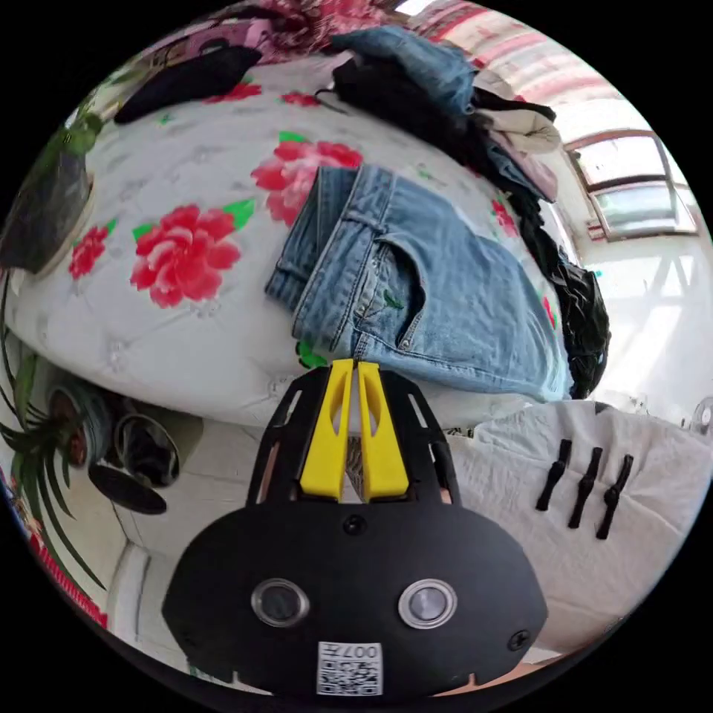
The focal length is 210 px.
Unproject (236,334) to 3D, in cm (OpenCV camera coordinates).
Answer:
(-11.9, -2.7, 18.3)

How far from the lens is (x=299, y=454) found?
0.069 meters

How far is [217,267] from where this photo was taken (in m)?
0.174

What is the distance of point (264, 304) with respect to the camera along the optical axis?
0.195 meters

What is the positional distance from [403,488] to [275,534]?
4.2 centimetres

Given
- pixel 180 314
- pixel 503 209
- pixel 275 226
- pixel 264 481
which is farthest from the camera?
pixel 503 209

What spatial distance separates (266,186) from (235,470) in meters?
1.180

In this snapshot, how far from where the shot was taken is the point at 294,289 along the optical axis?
0.659ft

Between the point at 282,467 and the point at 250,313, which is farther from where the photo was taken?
the point at 250,313

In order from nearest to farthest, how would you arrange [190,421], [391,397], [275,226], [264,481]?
1. [264,481]
2. [391,397]
3. [275,226]
4. [190,421]

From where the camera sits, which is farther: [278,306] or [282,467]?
[278,306]

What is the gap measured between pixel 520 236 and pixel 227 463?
5.175 feet

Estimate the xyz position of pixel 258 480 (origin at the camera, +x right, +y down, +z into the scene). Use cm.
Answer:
(-3.5, 4.1, 6.1)

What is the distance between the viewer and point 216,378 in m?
0.176

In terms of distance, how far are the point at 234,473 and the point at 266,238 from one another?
1143 mm

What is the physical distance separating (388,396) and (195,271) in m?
0.223

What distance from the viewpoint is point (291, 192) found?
20.4 centimetres

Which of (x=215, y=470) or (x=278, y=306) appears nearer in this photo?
(x=278, y=306)

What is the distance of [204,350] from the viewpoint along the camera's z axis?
0.170 meters

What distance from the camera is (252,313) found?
19.0 centimetres

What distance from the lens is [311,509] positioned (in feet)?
0.163

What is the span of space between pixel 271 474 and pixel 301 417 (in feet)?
0.088

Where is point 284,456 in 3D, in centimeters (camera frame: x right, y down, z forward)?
(-2.6, 3.4, 6.8)
